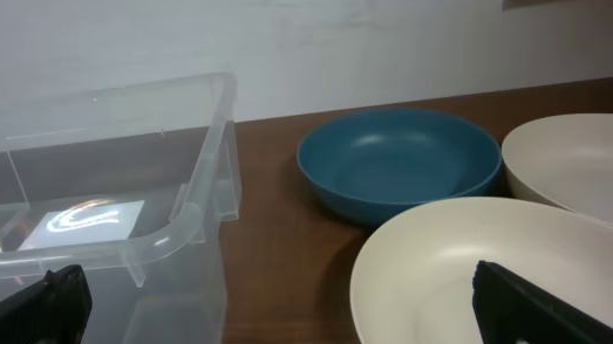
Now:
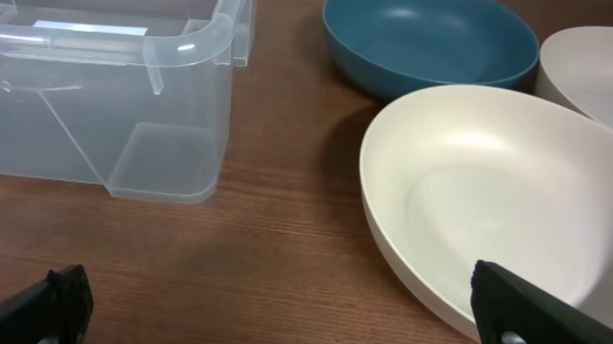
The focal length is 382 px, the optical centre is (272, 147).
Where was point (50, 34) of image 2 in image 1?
[41, 253]
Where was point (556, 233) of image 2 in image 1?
hidden
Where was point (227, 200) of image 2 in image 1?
out of view
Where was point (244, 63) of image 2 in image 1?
[235, 216]
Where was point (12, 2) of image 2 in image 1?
[25, 201]
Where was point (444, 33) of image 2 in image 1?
[414, 150]
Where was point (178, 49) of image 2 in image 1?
[155, 244]
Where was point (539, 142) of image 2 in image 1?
[527, 242]
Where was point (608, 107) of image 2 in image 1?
[587, 189]
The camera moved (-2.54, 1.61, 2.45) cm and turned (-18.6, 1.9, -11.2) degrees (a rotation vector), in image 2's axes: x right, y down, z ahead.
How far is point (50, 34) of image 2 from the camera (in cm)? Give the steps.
Same point in image 1: (41, 253)
Lens distortion: small
Without the rotation = (41, 253) rotated by (18.6, -1.9, 11.2) degrees = (23, 80)
Disparity in y = 80 - 34 = 46 px
Pixels from centre = 80 - 147 = -67 px
Depth = (focal length * move down - pixels from centre * move ahead) / disparity = (382 * 1.61 - (-67) * 2.45) / 46 = (615.02 - (-164.15)) / 46 = 779.17 / 46 = 16.9 cm
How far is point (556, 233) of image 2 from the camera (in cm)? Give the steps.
Same point in image 1: hidden, so can't triangulate
Depth ~ 26.2 cm
